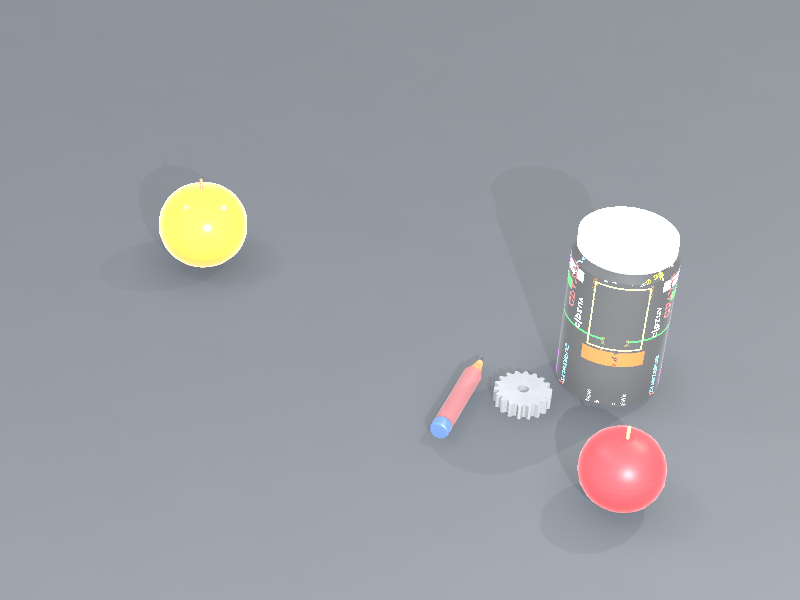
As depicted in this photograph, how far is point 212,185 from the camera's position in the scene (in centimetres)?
117.6

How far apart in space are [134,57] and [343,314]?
544mm

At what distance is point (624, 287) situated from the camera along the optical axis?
986 millimetres

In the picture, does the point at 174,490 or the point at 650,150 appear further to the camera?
the point at 650,150

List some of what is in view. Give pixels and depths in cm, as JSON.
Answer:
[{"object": "gear", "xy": [522, 395], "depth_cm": 104.6}]

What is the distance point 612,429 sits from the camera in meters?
0.951

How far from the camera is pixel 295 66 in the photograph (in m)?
1.530

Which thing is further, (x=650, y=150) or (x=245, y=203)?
(x=650, y=150)

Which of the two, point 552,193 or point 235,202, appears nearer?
point 235,202

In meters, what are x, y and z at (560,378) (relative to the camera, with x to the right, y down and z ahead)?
(0.126, 0.062, 1.069)

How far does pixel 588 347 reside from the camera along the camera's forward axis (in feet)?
3.369

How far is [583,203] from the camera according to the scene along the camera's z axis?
130.8 cm

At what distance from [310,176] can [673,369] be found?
423 millimetres

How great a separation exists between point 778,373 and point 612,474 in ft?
0.798

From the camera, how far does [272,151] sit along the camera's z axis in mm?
1369

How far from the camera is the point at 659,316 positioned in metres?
1.011

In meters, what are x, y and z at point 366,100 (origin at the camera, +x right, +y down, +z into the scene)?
(-0.036, -0.215, 1.469)

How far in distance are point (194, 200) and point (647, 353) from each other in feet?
1.319
